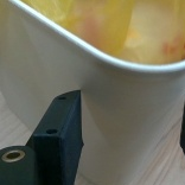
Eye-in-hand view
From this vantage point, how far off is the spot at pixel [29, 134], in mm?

Somewhere near 220 mm.

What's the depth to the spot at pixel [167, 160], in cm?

About 20.7 cm.

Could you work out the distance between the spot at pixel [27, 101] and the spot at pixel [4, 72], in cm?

Somewhere around 2.5 cm.

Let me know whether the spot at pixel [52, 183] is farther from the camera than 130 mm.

No

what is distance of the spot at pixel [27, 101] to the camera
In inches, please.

About 7.3 in from the camera.

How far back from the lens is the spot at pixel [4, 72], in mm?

Around 184 mm.

